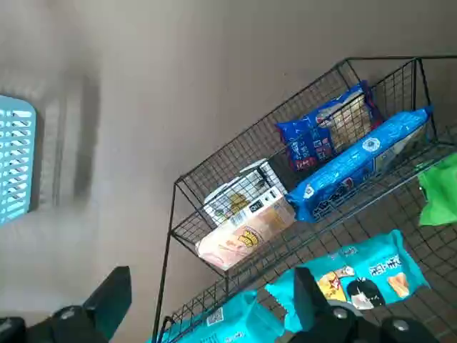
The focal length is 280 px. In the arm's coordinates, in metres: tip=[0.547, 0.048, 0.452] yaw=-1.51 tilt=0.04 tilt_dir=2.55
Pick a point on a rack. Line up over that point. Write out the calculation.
Rack: pixel (235, 141)
Going straight down, the gripper lands at: (231, 167)
Offset right in the picture ≈ 0.008 m
Offset up in the picture ≈ 0.055 m
Picture right, in the arm's axes = (cos(yaw), sin(yaw)) = (cos(-1.51), sin(-1.51)) = (0.061, -0.998)
Picture up, in the arm's axes = (-sin(yaw), cos(yaw)) = (0.998, 0.061)
Move = offset right · picture right + offset up · picture up = 0.008 · (0.061, -0.998) + 0.055 · (0.998, 0.061) = (0.055, -0.005) m
Goal = tip + move = (0.547, 0.048) + (0.055, -0.005) = (0.602, 0.043) m
Length of the move = √(0.055² + (-0.005)²) = 0.055 m
Lined up before moving (within 0.02 m)? 0.055 ≥ 0.02, so no
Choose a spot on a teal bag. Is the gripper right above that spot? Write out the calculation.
Teal bag: pixel (356, 275)
Going straight down, the gripper lands at: (231, 167)
Offset right in the picture ≈ 0.108 m
Offset up in the picture ≈ -0.038 m
Picture right, in the arm's axes = (cos(yaw), sin(yaw)) = (cos(-1.51), sin(-1.51)) = (0.061, -0.998)
Picture up, in the arm's axes = (-sin(yaw), cos(yaw)) = (0.998, 0.061)
Move = offset right · picture right + offset up · picture up = 0.108 · (0.061, -0.998) + (-0.038) · (0.998, 0.061) = (-0.031, -0.110) m
Goal = tip + move = (0.547, 0.048) + (-0.031, -0.110) = (0.516, -0.062) m
Length of the move = √((-0.031)² + (-0.110)²) = 0.114 m
Lined up (within 0.02 m)? 0.114 ≥ 0.02, so no
